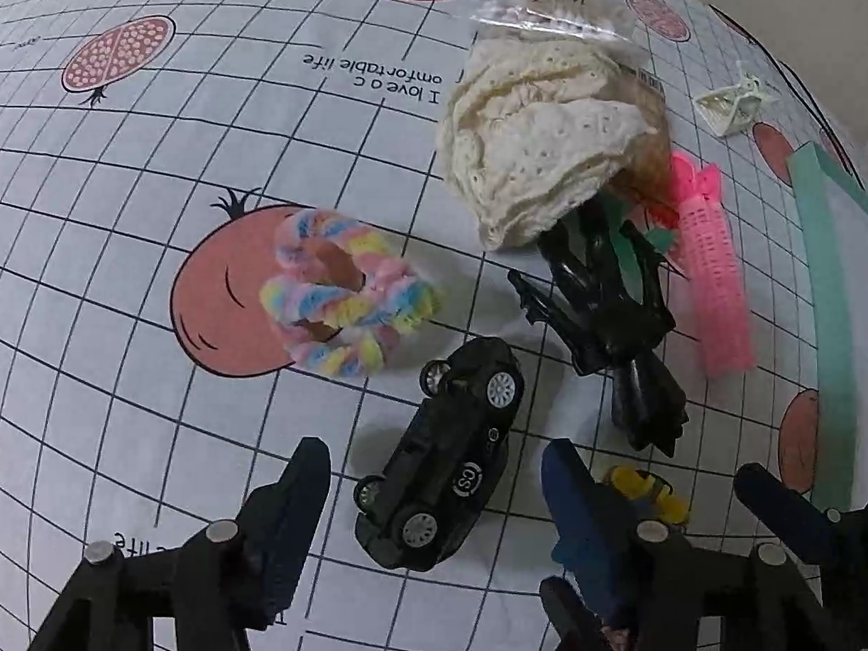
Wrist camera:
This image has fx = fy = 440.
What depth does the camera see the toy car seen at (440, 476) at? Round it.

11 cm.

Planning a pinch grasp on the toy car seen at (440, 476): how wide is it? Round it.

3 cm.

